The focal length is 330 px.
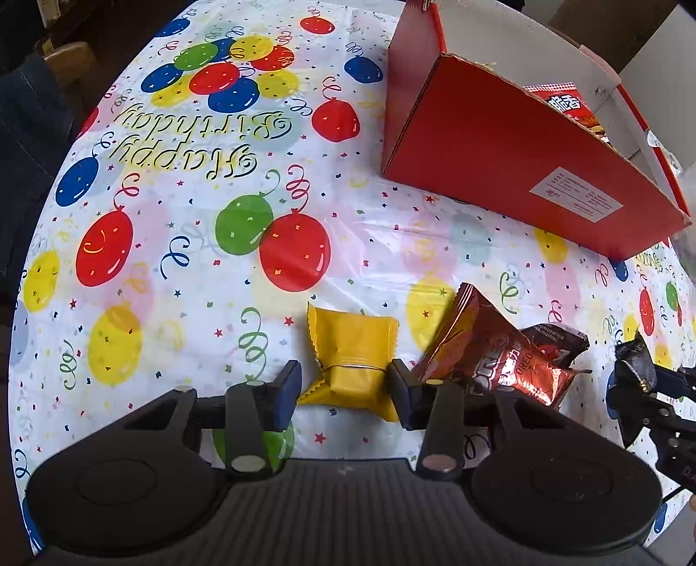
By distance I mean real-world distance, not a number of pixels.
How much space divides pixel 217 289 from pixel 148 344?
5.1cm

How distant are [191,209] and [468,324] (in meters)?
0.178

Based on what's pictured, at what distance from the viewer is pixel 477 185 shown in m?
0.205

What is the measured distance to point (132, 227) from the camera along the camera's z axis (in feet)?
0.572

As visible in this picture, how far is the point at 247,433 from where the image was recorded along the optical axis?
0.073 meters

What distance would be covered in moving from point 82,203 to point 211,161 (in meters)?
0.104

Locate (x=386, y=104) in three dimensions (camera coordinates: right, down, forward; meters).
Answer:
(0.036, -0.160, 0.246)

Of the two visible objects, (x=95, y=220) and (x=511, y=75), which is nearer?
(x=95, y=220)

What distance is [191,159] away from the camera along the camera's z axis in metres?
0.197

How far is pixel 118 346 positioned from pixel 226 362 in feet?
0.221

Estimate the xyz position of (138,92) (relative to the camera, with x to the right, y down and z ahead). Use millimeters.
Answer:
(-186, -179, 211)

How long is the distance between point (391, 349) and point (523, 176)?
14.4cm

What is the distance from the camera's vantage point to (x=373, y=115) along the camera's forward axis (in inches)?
9.43

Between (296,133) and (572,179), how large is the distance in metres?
0.199

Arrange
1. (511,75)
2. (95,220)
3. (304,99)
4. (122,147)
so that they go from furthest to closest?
(511,75) > (304,99) > (122,147) > (95,220)

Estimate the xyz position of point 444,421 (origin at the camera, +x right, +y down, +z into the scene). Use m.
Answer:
(0.027, 0.035, 0.079)

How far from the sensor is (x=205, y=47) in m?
0.242

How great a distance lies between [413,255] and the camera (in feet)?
0.668

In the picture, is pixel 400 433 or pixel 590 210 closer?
pixel 400 433

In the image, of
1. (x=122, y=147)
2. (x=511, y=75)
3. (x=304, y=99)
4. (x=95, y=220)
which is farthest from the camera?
(x=511, y=75)

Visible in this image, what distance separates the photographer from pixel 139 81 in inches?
8.49

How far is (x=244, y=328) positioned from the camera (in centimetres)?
17.0

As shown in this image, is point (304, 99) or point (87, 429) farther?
point (304, 99)
